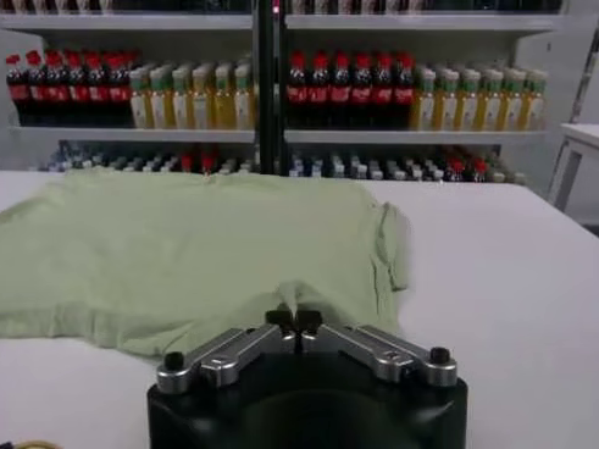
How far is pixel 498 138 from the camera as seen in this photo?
1.376 metres

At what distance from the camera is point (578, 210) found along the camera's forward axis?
86.85 inches

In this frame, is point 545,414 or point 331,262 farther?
point 331,262

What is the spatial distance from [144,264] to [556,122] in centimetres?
141.3

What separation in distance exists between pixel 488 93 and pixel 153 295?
4.343ft

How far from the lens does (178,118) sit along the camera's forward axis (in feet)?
4.526

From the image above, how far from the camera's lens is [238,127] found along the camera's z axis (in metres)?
1.386

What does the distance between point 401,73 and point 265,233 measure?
1035 millimetres

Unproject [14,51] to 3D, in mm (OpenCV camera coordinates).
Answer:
(-1137, -687, 1552)

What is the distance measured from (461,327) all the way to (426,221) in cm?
22.6

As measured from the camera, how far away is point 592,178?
83.78 inches

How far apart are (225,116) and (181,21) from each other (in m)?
0.317

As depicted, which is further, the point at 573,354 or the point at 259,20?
the point at 259,20

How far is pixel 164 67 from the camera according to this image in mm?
1368

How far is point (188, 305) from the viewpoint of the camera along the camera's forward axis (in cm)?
38.4

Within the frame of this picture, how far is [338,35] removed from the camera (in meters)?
1.525

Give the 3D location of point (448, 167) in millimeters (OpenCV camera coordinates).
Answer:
(531, -202, 1470)

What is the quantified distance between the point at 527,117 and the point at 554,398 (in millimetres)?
1308

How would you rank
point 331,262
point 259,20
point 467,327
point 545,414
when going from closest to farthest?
point 545,414, point 467,327, point 331,262, point 259,20

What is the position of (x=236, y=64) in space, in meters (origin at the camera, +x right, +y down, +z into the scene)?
(-0.225, -0.564, 1.418)

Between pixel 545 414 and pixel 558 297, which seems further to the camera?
pixel 558 297

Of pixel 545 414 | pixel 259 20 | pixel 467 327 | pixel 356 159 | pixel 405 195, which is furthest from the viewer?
pixel 356 159

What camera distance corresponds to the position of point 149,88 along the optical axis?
4.470 feet
